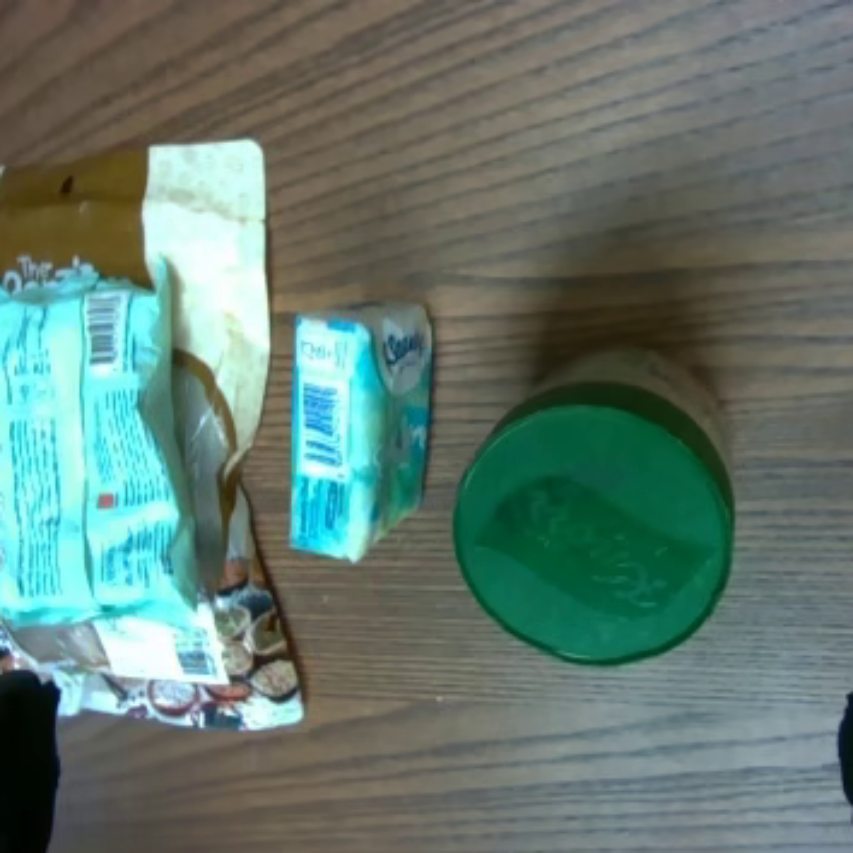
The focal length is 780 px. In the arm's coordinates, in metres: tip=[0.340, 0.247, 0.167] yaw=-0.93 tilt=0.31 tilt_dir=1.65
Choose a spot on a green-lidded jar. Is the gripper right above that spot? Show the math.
Green-lidded jar: at (596, 490)
Where the gripper would land: (571, 482)
Error right in the image ≈ 0.007 m
Error up in the image ≈ -0.001 m
Image right, in the arm's axes = (cos(yaw), sin(yaw)) = (cos(-0.93), sin(-0.93)) = (0.598, -0.802)
Image up, in the arm's axes = (-sin(yaw), cos(yaw)) = (0.802, 0.598)
Move = error right · image right + error up · image up = 0.007 · (0.598, -0.802) + (-0.001) · (0.802, 0.598) = (0.003, -0.006) m
New position = tip + move = (0.340, 0.247) + (0.003, -0.006) = (0.343, 0.241) m
Distance to move = √(0.003² + (-0.006)²) = 0.007 m
Lined up (within 0.02 m)? 0.007 < 0.02, so yes
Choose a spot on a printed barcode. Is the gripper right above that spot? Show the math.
Printed barcode: at (107, 302)
Where the gripper would land: (571, 482)
Error right in the image ≈ -0.167 m
Error up in the image ≈ 0.030 m
Image right, in the arm's axes = (cos(yaw), sin(yaw)) = (cos(-0.93), sin(-0.93)) = (0.598, -0.802)
Image up, in the arm's axes = (-sin(yaw), cos(yaw)) = (0.802, 0.598)
Move = error right · image right + error up · image up = -0.167 · (0.598, -0.802) + 0.030 · (0.802, 0.598) = (-0.076, 0.152) m
New position = tip + move = (0.340, 0.247) + (-0.076, 0.152) = (0.264, 0.399) m
Distance to move = √((-0.076)² + 0.152²) = 0.170 m
Lined up (within 0.02 m)? 0.170 ≥ 0.02, so no
